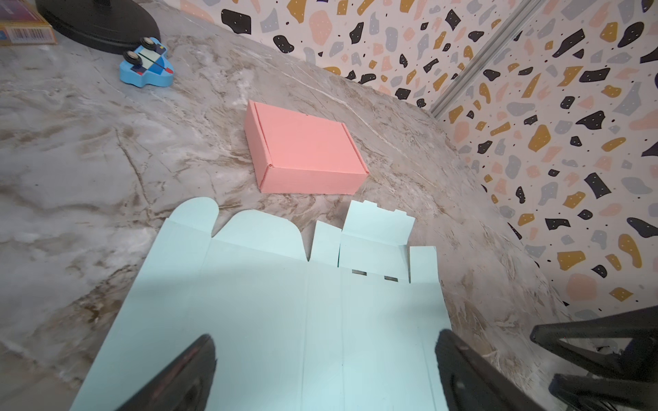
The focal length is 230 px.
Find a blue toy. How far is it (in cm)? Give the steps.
Pixel: (147, 67)
Edge pixels: (145, 37), (147, 83)
Apparent size = √((147 − 145)² + (83 − 37)²) = 46 px
True size ≈ 5.6 cm
Depth = focal length × true size ÷ apparent size = 230 × 5.6 ÷ 46 = 28.0 cm
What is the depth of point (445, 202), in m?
0.491
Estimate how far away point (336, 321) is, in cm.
23.8
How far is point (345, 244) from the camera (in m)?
0.294
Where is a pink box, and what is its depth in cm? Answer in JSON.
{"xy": [307, 159], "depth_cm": 28.4}
